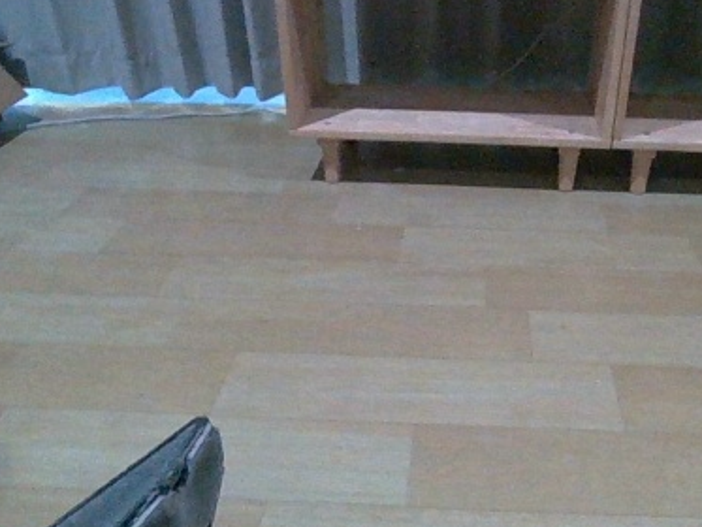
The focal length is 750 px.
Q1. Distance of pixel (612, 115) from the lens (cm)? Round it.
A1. 138

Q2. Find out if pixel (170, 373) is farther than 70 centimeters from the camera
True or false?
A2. true

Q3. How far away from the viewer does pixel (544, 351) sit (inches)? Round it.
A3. 38

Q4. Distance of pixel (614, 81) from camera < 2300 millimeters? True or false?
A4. true

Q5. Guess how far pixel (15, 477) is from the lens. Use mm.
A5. 833

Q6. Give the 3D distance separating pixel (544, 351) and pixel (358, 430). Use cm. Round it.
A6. 28

